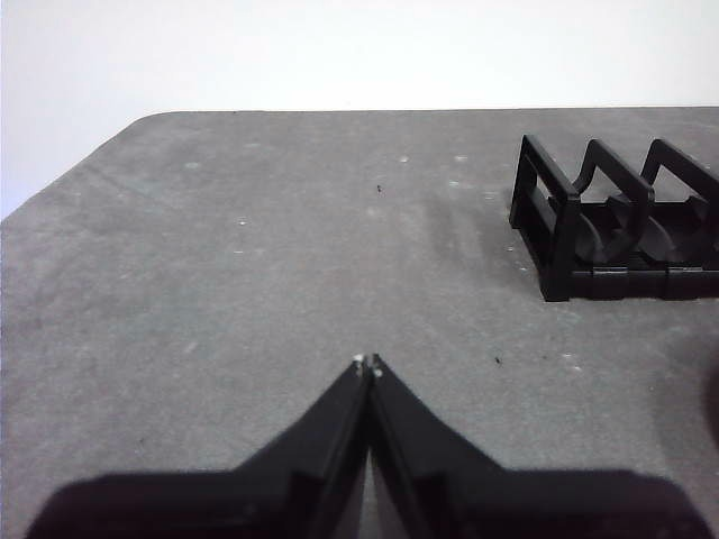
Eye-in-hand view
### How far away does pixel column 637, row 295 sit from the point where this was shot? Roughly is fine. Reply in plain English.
The depth of pixel column 637, row 295 is 0.36 m.

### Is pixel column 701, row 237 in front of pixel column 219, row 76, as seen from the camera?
yes

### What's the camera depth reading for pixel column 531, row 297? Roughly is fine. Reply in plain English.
The estimated depth of pixel column 531, row 297 from the camera is 0.36 m.

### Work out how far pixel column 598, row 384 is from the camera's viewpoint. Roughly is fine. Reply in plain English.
In this image, the depth of pixel column 598, row 384 is roughly 0.29 m.

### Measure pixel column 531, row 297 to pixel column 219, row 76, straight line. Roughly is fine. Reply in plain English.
The 3D distance between pixel column 531, row 297 and pixel column 219, row 76 comes to 0.58 m.

